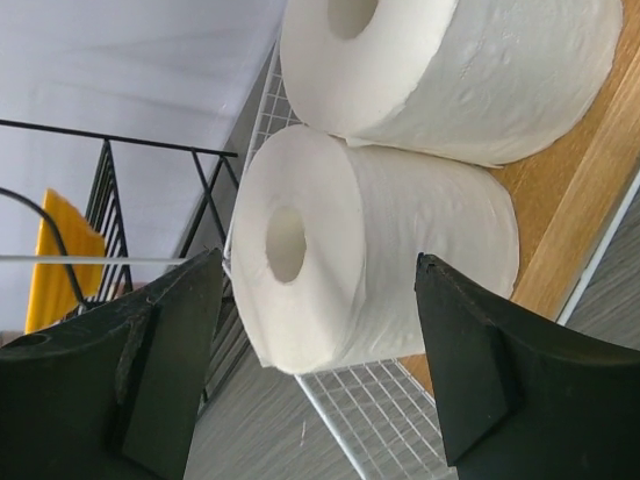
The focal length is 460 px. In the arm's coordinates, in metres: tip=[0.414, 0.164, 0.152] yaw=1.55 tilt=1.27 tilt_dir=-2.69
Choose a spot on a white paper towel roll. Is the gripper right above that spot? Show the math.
White paper towel roll: pixel (464, 47)
Going straight down, the gripper lands at: (525, 271)
Gap right in the image ≈ 0.037 m, ignoring height (the point only appears left of the landing spot because of the viewpoint)
Gap up in the image ≈ 0.071 m
Image right, in the arm's axes = (cos(yaw), sin(yaw)) = (cos(1.55), sin(1.55)) = (0.021, 1.000)
Image up, in the arm's axes = (-sin(yaw), cos(yaw)) = (-1.000, 0.021)
Move = gap right × image right + gap up × image up = 0.037 × (0.021, 1.000) + 0.071 × (-1.000, 0.021) = (-0.070, 0.038) m
New position = tip + move = (0.414, 0.164) + (-0.070, 0.038) = (0.344, 0.202) m
Distance to move = √((-0.070)² + 0.038²) = 0.080 m
Lined up (within 0.02 m)? 0.080 ≥ 0.02, so no
